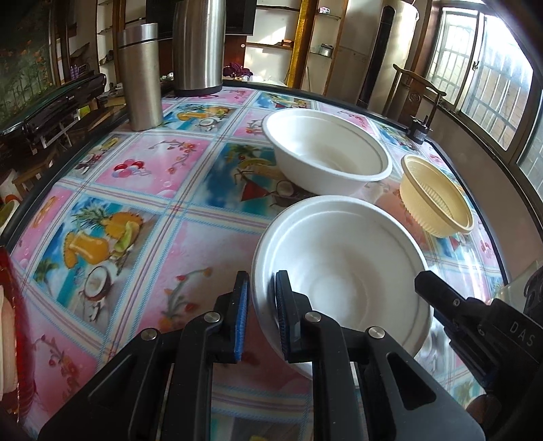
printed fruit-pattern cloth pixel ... (142,210)
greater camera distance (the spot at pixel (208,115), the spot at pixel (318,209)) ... the spot at pixel (208,115)
